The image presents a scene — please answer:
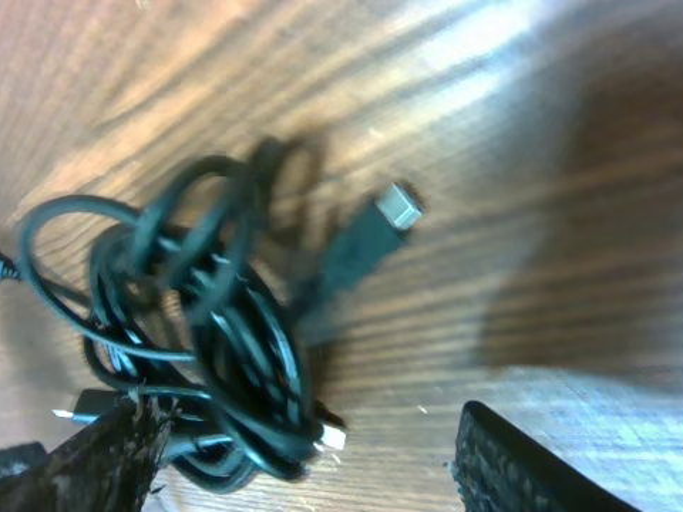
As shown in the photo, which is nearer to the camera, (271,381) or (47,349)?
(271,381)

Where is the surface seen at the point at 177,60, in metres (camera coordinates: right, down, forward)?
(-0.045, -0.053, 0.122)

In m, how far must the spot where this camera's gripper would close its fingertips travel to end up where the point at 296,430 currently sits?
0.016

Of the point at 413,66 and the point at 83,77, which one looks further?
the point at 83,77

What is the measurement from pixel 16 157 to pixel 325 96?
0.504 feet

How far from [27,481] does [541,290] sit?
0.093 meters

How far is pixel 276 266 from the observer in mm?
132

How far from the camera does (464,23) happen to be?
86 mm

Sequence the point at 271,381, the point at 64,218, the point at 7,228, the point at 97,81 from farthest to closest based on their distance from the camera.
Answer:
the point at 7,228
the point at 64,218
the point at 97,81
the point at 271,381

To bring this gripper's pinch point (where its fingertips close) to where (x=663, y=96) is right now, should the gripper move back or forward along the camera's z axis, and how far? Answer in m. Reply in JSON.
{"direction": "back", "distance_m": 0.019}

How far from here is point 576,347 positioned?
9.8cm

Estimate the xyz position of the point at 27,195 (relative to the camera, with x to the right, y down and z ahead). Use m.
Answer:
(-0.136, -0.026, 0.190)

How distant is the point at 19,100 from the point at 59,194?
0.123 feet

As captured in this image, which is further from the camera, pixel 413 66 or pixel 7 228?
pixel 7 228

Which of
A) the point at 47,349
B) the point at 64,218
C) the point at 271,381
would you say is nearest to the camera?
the point at 271,381

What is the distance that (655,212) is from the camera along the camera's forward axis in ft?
0.270

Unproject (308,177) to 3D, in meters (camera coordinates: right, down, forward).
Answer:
(-0.009, -0.020, 0.115)

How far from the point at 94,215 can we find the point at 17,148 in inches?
1.96

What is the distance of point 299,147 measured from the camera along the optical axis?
0.113 metres

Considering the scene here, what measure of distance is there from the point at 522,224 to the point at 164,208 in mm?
81

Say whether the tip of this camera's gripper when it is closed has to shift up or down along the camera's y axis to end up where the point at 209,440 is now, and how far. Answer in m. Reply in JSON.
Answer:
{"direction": "down", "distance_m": 0.023}

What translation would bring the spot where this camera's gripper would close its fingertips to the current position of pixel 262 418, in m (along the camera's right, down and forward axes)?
(-0.012, 0.004, 0.012)

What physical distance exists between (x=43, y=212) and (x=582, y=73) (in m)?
0.190

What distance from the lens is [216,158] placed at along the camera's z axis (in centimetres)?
12.2

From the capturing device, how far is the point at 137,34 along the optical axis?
0.412 feet

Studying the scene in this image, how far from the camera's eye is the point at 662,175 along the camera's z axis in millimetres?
80

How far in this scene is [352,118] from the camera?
0.339 feet
